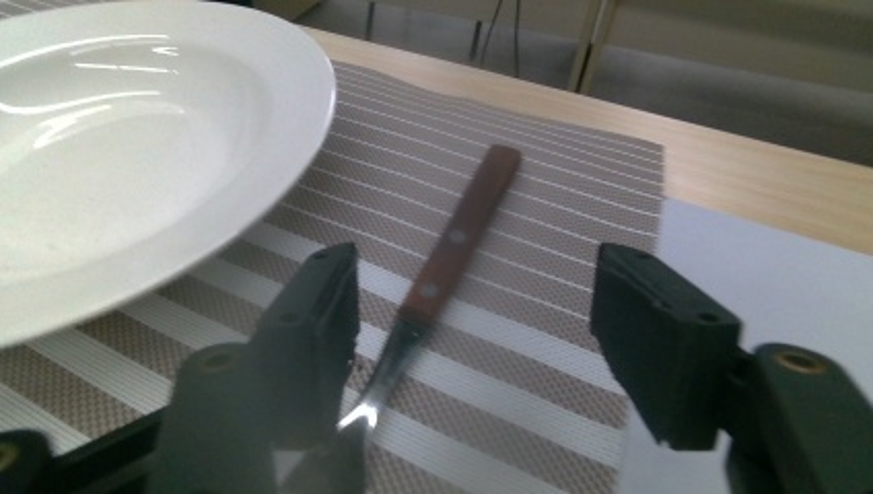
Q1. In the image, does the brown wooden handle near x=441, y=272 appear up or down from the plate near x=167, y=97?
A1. Down

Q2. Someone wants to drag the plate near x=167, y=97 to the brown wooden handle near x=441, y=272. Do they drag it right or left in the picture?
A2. Right

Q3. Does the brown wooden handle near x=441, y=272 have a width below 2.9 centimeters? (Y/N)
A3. Y

